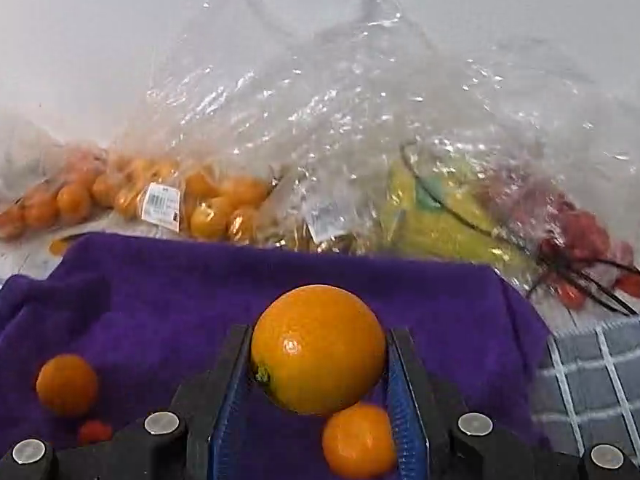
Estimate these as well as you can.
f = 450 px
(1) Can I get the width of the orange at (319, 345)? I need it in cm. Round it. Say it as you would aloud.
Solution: Three centimetres.
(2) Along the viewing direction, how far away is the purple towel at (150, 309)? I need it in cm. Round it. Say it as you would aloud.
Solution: Thirty-two centimetres.
